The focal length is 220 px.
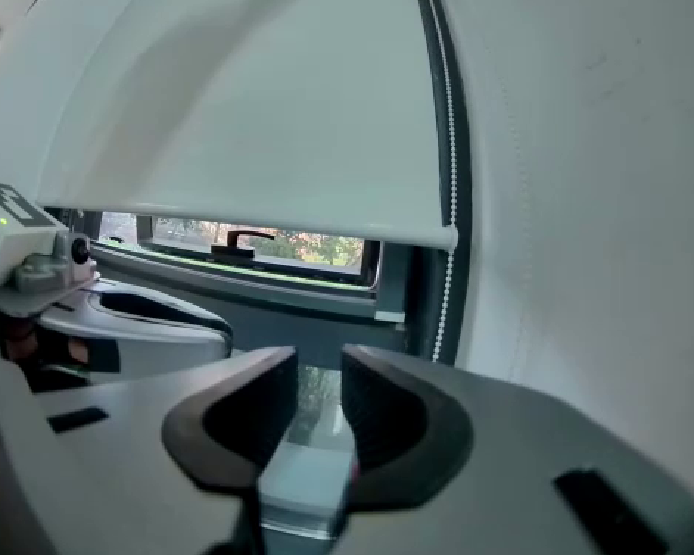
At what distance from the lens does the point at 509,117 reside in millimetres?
129

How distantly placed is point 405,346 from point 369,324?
0.052 m

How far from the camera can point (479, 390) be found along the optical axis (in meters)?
0.065

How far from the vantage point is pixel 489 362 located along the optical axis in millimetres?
163

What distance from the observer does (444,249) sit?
0.678 ft

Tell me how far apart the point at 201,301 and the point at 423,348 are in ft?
0.903

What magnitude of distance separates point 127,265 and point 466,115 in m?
0.510

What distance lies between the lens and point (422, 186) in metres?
0.211

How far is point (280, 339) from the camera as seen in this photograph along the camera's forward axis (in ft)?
0.881

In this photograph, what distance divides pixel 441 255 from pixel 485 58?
0.664 feet

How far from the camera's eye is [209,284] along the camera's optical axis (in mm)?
251

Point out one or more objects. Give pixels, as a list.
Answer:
- window (245, 246)

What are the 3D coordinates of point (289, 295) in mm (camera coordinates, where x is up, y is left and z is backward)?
(-21, 65, -251)

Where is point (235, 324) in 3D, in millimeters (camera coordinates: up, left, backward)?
(-65, 142, -268)

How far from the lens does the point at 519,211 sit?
0.448ft

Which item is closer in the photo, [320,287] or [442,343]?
[442,343]

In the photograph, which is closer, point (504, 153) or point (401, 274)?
point (504, 153)

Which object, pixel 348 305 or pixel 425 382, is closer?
pixel 425 382
